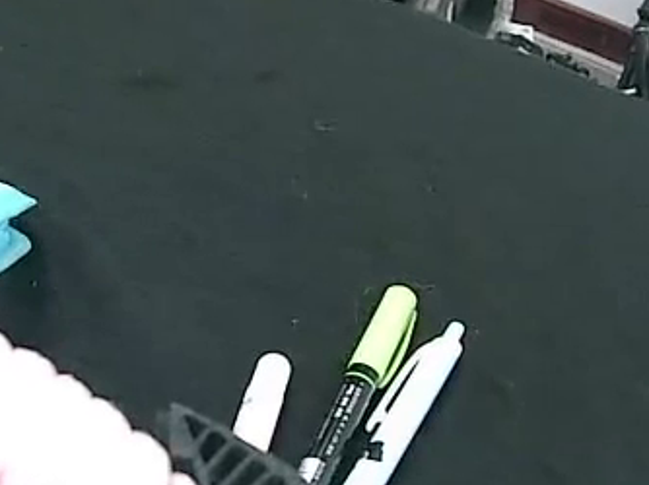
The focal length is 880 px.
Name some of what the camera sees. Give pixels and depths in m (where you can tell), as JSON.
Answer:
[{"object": "pink coiled cord", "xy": [59, 452]}, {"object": "white pen", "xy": [412, 388], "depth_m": 0.301}, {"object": "green marker", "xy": [370, 361], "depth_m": 0.297}]

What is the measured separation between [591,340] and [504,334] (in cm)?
3.3

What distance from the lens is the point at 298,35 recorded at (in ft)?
1.272

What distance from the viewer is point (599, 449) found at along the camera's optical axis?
0.311m

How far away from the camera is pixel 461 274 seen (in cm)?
33.7

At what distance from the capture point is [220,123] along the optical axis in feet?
1.136

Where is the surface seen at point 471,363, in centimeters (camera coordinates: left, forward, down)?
(-5.0, 31.6, 4.2)

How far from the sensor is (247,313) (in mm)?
300

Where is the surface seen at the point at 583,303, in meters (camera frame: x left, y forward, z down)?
(-0.095, 0.345, 0.023)

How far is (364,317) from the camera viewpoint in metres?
0.314

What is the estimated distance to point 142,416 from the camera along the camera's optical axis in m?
0.269

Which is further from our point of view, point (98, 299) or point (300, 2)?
point (300, 2)

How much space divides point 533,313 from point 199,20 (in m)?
0.181

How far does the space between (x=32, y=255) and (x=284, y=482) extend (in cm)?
20.6

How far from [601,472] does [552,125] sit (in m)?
0.157

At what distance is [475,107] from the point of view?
1.285 ft
